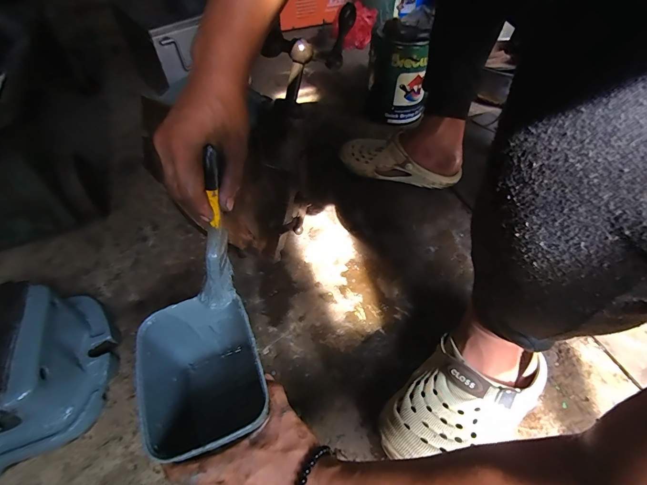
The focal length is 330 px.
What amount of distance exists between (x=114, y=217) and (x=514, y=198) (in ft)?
2.594

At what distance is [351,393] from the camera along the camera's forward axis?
1.544ft

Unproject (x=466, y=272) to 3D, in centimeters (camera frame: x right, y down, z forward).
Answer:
(26.1, 5.5, 60.5)

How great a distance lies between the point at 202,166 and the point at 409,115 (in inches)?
29.83

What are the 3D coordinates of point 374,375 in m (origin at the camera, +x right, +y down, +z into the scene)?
(0.075, 0.195, 0.484)

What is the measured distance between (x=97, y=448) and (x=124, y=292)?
0.246 m

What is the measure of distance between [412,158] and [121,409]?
0.669m

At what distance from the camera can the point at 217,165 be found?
0.292 meters

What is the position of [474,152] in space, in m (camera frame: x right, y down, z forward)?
(0.384, -0.229, 0.844)

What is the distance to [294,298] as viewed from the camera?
1.882ft

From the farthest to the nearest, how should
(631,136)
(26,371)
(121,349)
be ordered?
(121,349) → (26,371) → (631,136)

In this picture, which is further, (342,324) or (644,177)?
(342,324)

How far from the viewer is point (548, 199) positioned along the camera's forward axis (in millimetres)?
129

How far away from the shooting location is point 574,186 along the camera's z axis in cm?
11.9

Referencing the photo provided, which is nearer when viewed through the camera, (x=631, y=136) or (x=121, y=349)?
(x=631, y=136)

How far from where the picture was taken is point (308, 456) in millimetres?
300

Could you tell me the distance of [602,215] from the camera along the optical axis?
4.61 inches

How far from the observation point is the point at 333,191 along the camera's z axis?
74.0cm

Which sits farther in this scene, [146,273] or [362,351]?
[146,273]

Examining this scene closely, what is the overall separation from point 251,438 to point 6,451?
1.132 ft

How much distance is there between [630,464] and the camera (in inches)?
6.72

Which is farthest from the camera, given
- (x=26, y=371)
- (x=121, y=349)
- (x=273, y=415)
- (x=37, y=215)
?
(x=37, y=215)

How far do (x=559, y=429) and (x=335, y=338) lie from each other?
32.2 centimetres
